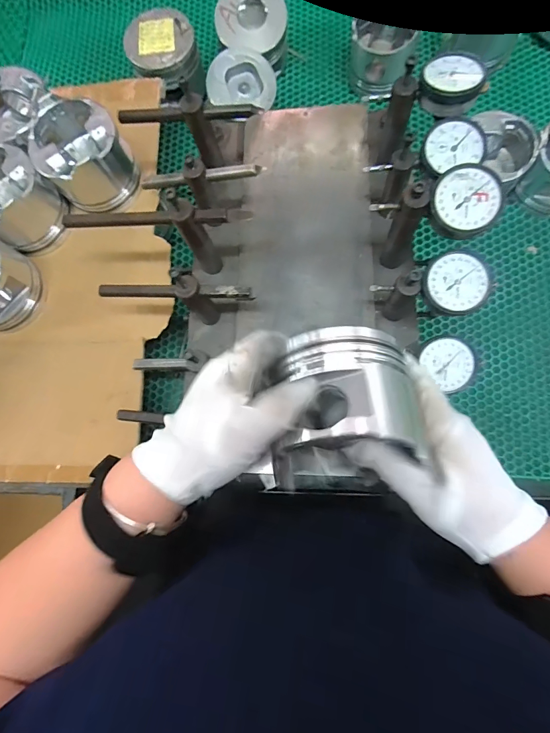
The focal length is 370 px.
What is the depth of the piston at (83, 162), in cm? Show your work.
Endpoints: (47, 107), (120, 207)
True size ≈ 14.8 cm
Size in pixels = √((120 - 47)² + (207 - 107)²) = 124 px
Depth = focal length × true size / size in pixels = 370 × 14.8 / 124 = 44.2 cm
